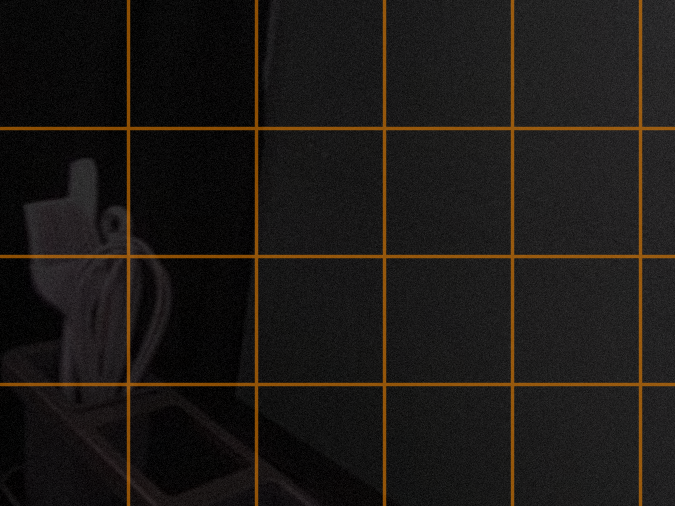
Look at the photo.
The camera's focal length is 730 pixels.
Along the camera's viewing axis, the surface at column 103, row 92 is 920 mm out.
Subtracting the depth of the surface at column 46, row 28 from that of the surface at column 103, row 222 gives -476 mm.
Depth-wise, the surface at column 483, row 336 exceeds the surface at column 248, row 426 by 205 mm.
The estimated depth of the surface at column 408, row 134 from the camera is 873 mm.
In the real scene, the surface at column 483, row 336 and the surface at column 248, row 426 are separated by 329 mm, point to point.
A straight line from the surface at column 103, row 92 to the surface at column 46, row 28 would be 98 mm long.
